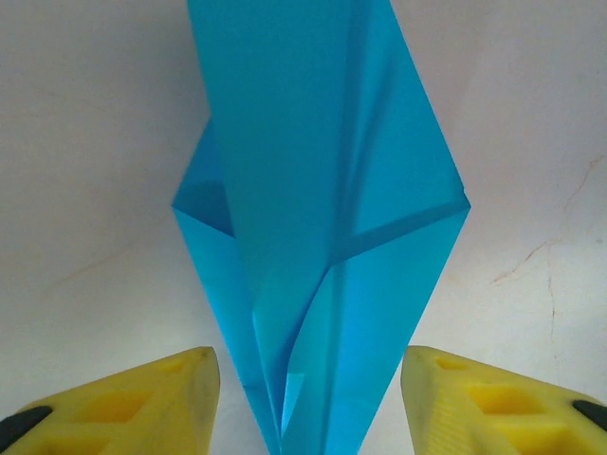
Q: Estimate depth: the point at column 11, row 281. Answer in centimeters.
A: Estimated at 10.4 cm.
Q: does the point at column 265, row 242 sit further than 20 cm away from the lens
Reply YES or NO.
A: NO.
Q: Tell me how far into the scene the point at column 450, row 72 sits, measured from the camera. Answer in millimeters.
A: Its depth is about 150 mm.
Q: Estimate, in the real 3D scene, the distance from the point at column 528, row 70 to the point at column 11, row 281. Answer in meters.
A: ~0.210 m
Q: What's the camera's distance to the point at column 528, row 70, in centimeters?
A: About 16.5 cm.
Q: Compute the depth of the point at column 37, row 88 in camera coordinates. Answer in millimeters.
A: 103 mm or so.
